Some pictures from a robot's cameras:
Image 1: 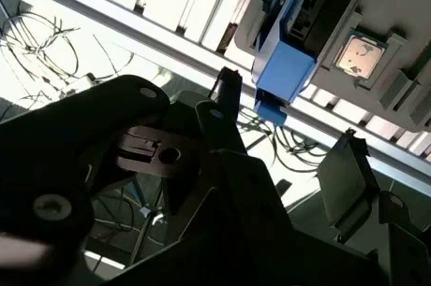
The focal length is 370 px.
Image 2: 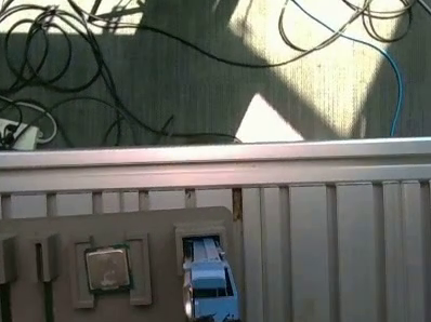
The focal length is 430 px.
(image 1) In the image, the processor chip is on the right.
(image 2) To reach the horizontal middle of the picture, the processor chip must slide right.
